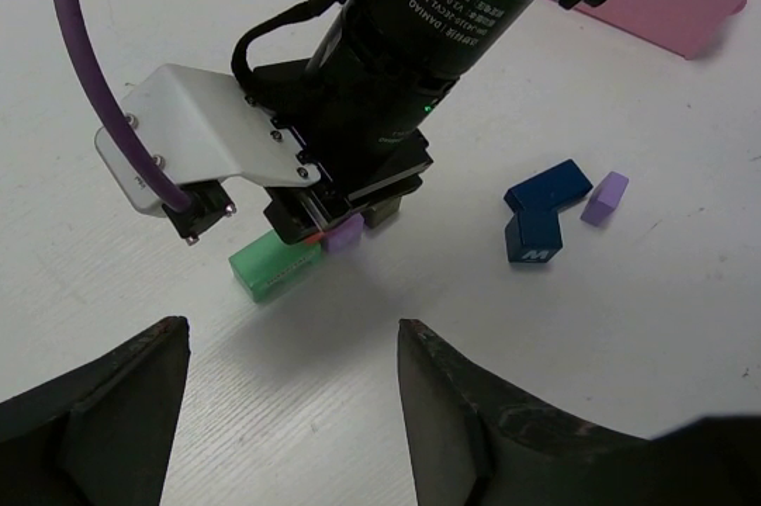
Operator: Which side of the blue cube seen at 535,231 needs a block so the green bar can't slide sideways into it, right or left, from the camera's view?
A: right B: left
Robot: B: left
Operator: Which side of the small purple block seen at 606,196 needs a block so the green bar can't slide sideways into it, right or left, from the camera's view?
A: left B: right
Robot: A: left
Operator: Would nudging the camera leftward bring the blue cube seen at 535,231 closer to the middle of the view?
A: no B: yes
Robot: A: no
